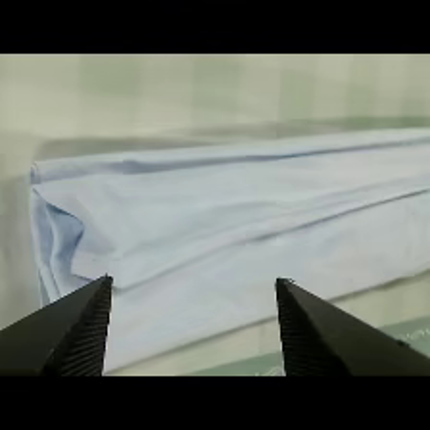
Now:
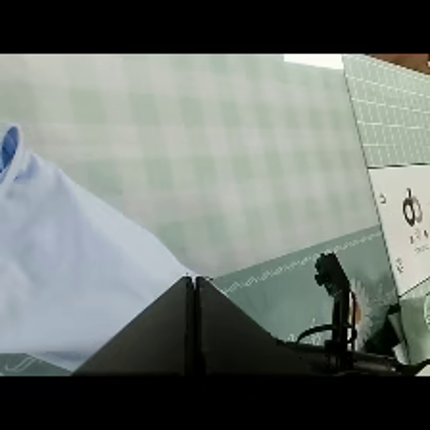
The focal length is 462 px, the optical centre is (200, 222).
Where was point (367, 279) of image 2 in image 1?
out of view
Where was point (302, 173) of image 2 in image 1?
out of view
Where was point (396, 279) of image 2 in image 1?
out of view
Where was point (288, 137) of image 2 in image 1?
out of view
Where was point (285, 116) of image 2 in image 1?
out of view
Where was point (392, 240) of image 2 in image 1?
out of view
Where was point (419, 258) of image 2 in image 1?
out of view
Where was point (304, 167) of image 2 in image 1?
out of view
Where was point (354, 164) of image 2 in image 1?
out of view
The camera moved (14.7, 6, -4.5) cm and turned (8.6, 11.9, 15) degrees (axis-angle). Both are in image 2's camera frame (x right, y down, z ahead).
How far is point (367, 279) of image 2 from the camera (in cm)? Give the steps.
Same point in image 1: out of view, so can't triangulate
Depth ≈ 84.4 cm
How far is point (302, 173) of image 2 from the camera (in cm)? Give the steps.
Same point in image 1: out of view, so can't triangulate
Depth ≈ 75.3 cm
